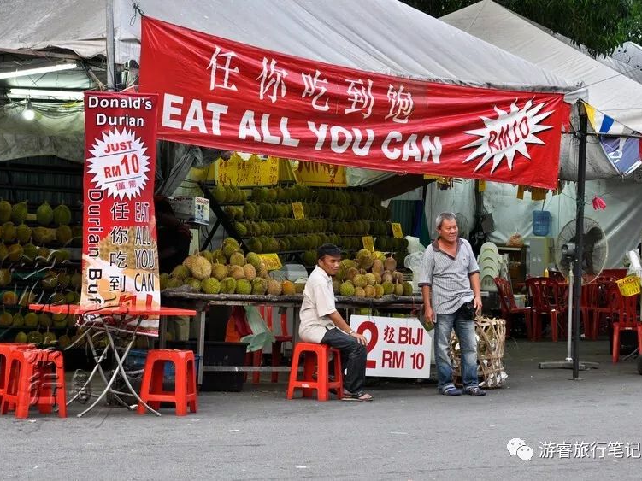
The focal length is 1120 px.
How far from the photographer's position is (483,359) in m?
11.9

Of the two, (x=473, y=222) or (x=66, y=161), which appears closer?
(x=66, y=161)

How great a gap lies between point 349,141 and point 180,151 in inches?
92.6

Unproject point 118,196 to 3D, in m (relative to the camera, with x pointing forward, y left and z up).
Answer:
(8.68, 1.57, 0.34)

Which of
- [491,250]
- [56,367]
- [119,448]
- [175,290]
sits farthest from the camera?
[491,250]

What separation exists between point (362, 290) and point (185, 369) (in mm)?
3134

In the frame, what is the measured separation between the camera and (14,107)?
38.8ft

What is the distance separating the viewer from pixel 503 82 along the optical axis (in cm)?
1207

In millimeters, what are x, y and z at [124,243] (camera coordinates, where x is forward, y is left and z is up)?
(8692, 1529, -20)

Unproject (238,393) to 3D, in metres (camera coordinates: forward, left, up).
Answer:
(11.25, 0.83, -1.54)

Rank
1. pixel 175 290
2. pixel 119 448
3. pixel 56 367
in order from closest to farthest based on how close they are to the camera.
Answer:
pixel 119 448 → pixel 56 367 → pixel 175 290

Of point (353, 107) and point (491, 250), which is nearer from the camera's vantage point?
point (353, 107)

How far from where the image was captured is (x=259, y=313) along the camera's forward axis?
12172 mm

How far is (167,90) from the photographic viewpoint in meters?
8.99

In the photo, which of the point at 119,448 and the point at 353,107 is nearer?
the point at 119,448

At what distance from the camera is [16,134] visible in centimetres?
1264

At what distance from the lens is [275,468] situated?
22.8 feet

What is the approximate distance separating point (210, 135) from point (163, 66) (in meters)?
0.70

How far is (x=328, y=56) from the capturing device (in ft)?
34.5

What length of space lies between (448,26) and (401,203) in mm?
9115

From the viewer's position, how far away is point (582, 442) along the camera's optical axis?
821 cm

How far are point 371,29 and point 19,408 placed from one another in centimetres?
532

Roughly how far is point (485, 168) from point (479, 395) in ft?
7.60
